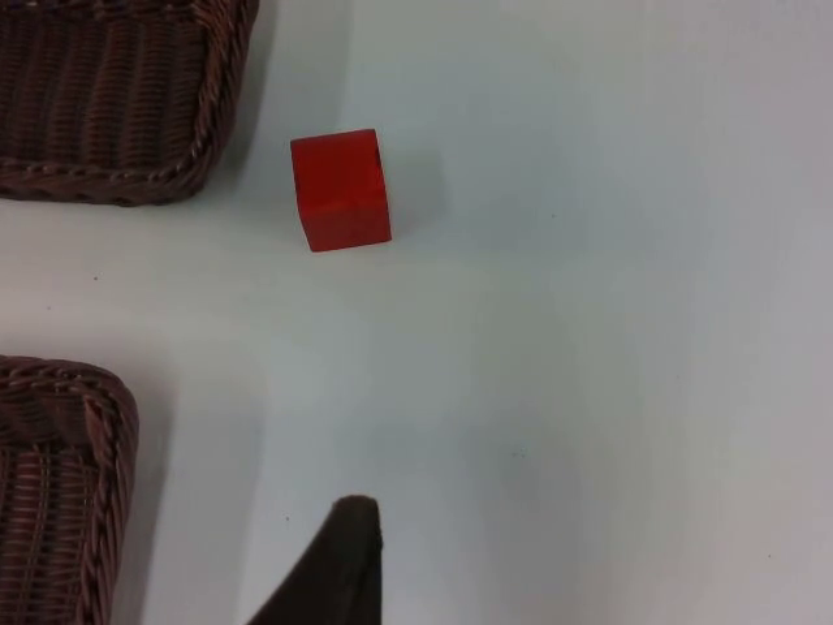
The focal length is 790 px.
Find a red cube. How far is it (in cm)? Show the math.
Position in the image: (341, 192)
Edges: (332, 135), (348, 248)
Apparent size = √((348 - 332)² + (248 - 135)²) = 114 px
True size ≈ 6.6 cm
Distance = focal length · true size / apparent size = 790 · 6.6 / 114 = 45.7 cm
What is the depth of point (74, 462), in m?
0.422
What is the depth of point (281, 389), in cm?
44.8
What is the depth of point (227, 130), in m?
0.439
